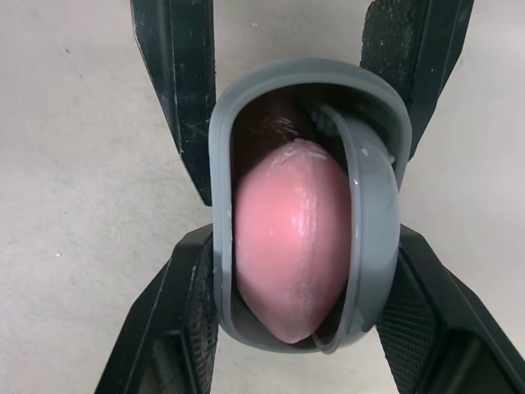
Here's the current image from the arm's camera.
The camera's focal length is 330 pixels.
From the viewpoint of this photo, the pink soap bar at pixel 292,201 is 6.0 centimeters away.
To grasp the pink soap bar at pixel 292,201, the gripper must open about 2.3 centimeters.
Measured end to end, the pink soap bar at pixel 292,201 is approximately 4.2 centimeters.
